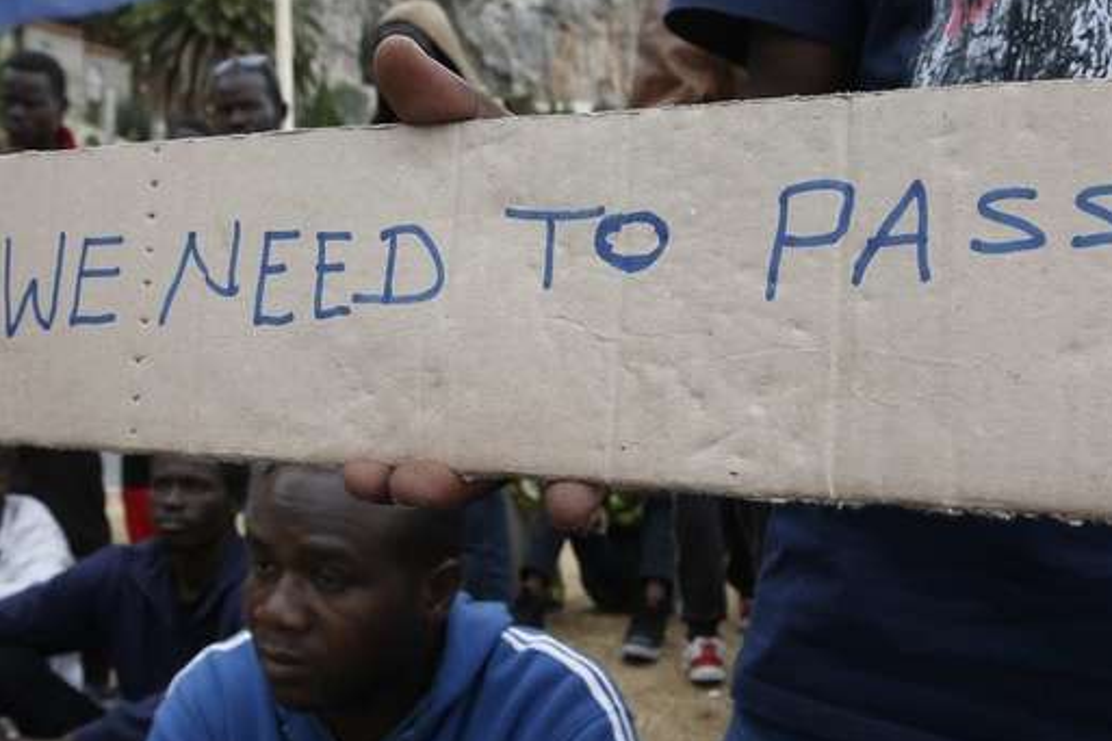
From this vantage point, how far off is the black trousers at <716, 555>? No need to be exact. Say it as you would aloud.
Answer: three hundred ninety-one centimetres
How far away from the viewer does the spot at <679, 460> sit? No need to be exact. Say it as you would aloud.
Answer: one hundred thirteen centimetres
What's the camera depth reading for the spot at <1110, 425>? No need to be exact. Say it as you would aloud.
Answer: one hundred five centimetres
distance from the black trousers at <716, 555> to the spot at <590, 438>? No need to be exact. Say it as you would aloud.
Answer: two hundred eighty-six centimetres
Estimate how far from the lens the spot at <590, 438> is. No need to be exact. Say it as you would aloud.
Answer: one hundred fifteen centimetres
